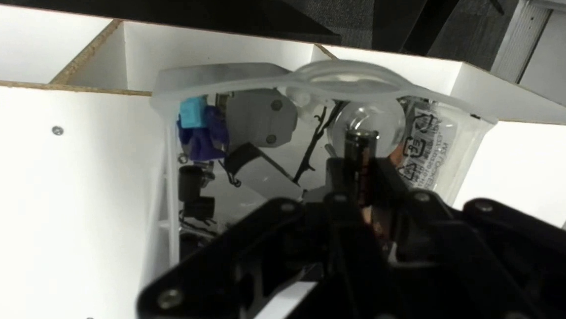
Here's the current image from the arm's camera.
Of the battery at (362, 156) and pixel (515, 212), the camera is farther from the battery at (362, 156).
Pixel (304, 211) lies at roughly 12.4 cm from the camera.
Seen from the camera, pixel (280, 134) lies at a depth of 17.6 cm.
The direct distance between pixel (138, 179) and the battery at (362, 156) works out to 22.3 cm.
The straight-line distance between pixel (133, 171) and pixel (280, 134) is 18.3 cm.
